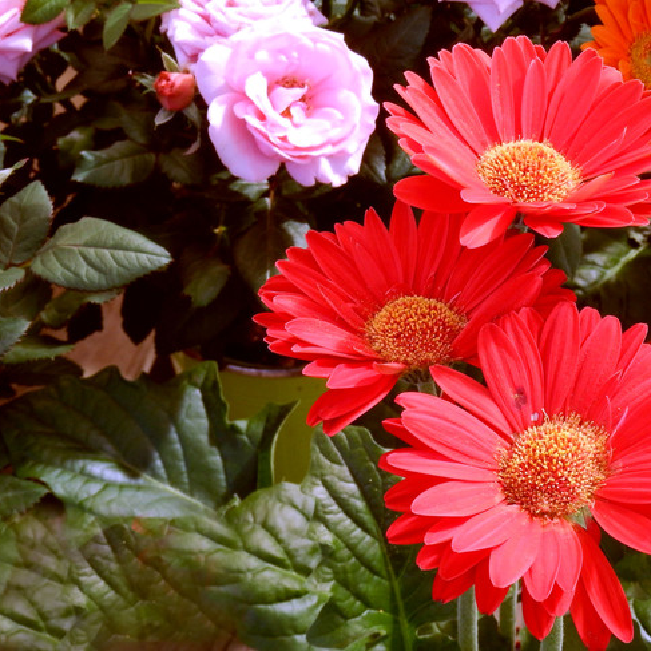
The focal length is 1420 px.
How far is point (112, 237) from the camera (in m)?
0.44
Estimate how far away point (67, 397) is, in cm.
47.6
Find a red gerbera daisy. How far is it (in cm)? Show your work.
Pixel: (395, 302)
Edges: (266, 340), (544, 259)
Apparent span = sqrt((544 - 266)**2 + (340 - 259)**2) = 290 px
Physical span ~ 7.2 cm
Distance = focal length * physical span / apparent span = 1420 * 7.2 / 290 = 35.3 cm
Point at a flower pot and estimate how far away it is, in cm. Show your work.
Pixel: (262, 393)
Edges: (183, 353), (309, 451)
Apparent span = sqrt((309 - 183)**2 + (451 - 353)**2) = 160 px
Physical span ~ 6.3 cm
Distance = focal length * physical span / apparent span = 1420 * 6.3 / 160 = 55.9 cm
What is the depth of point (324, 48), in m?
0.44
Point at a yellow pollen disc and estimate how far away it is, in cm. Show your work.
Pixel: (555, 467)
Edges: (507, 499), (606, 433)
Apparent span = sqrt((606 - 507)**2 + (499 - 433)**2) = 119 px
Physical span ~ 2.8 cm
Distance = focal length * physical span / apparent span = 1420 * 2.8 / 119 = 33.4 cm
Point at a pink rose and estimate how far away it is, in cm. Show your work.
Pixel: (288, 103)
Edges: (194, 70), (370, 134)
Apparent span = sqrt((370 - 194)**2 + (134 - 70)**2) = 187 px
Physical span ~ 5.9 cm
Distance = focal length * physical span / apparent span = 1420 * 5.9 / 187 = 44.8 cm
